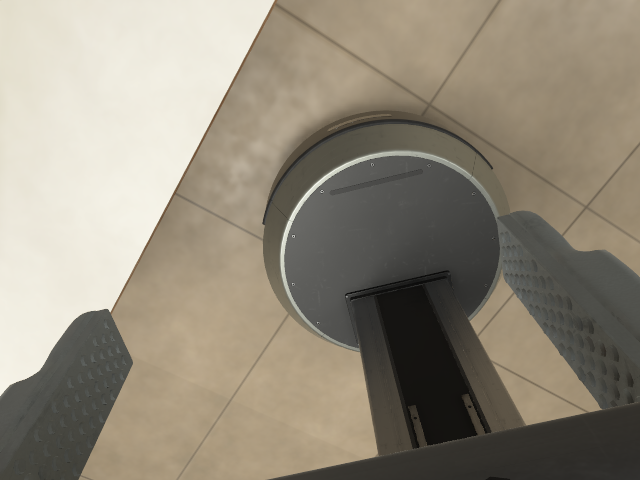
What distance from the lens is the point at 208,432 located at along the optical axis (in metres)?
1.62

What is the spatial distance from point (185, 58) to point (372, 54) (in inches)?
31.08

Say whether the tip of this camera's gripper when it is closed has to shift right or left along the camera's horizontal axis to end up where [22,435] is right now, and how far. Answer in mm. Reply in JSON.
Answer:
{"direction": "left", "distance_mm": 55}

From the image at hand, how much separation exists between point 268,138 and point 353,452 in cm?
102.3

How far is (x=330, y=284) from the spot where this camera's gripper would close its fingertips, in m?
0.99

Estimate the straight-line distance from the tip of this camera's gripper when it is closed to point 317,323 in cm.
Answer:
104.2

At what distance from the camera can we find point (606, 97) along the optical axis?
1258 millimetres

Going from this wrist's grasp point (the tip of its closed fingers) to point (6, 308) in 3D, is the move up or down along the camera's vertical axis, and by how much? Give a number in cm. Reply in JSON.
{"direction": "down", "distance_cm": 6.1}

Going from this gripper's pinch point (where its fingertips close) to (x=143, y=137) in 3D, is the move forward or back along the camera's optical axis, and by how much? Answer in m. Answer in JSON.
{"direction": "forward", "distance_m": 0.369}

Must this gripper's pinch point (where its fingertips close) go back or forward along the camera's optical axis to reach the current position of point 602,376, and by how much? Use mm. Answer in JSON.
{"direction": "back", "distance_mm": 54}

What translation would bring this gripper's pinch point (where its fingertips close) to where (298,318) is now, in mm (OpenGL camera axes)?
(-45, -162, -1048)

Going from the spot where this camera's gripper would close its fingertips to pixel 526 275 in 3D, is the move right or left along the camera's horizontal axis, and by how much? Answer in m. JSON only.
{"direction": "right", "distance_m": 0.054}

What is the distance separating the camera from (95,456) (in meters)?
1.64

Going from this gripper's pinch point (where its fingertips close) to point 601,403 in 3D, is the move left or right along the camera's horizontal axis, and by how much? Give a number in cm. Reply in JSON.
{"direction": "right", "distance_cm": 5.7}

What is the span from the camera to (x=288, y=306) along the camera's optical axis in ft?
3.91

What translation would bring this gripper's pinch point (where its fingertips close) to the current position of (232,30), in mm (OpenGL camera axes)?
(-76, 206, -333)

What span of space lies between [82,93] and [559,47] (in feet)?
3.57

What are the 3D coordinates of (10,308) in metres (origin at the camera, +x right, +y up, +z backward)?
(-0.344, -0.076, -0.591)

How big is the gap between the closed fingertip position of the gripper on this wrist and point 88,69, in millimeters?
438

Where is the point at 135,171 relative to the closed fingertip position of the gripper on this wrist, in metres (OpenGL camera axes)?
(-0.182, 0.084, -0.382)
